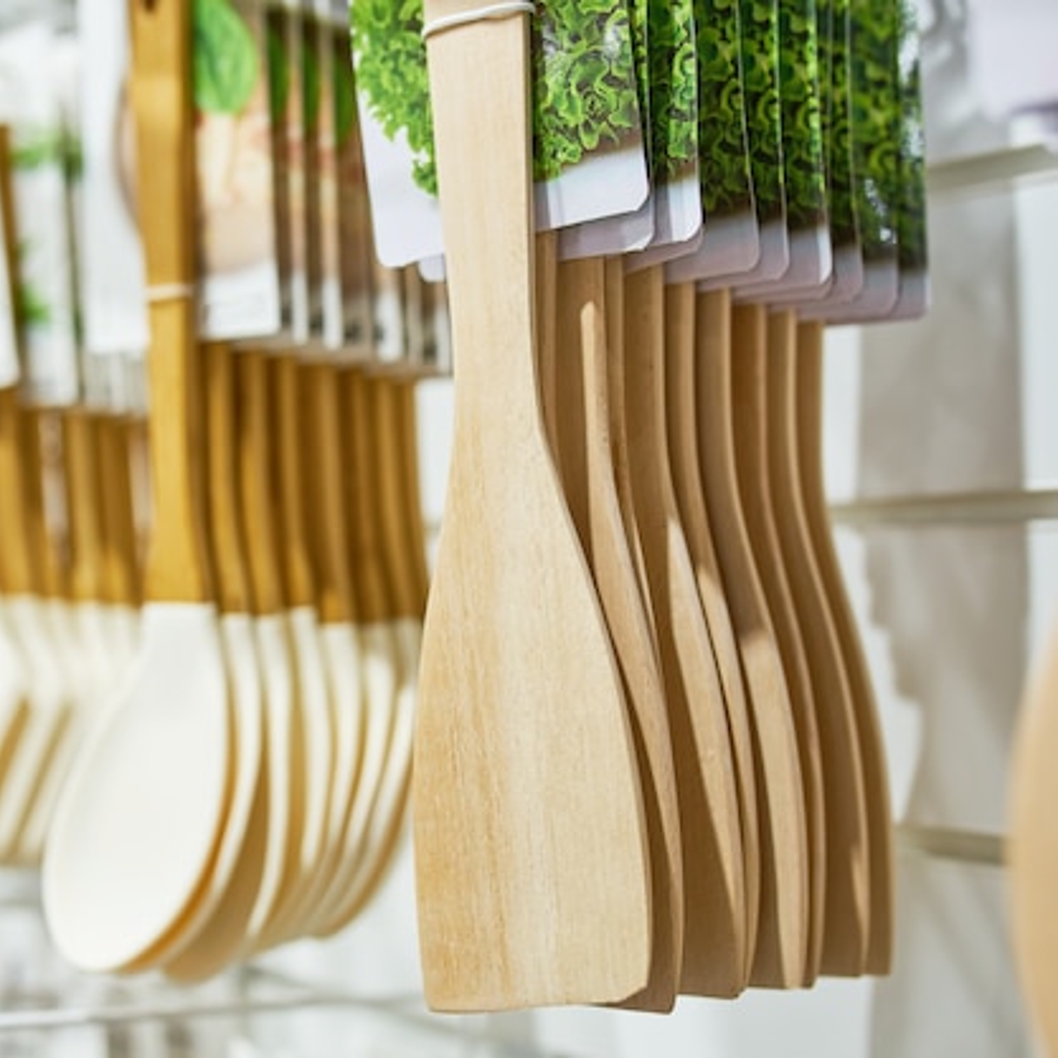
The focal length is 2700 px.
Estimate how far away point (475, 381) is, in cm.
78.0
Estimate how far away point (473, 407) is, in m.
0.780
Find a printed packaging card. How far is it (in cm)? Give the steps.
Location: (41, 201)
Edge pixels: (26, 29), (57, 404)
Apparent size = √((57 - 26)² + (404 - 29)²) = 376 px
True size ≈ 14.7 cm
Depth = focal length × true size / apparent size = 2700 × 14.7 / 376 = 105.6 cm
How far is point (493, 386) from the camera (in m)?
0.778
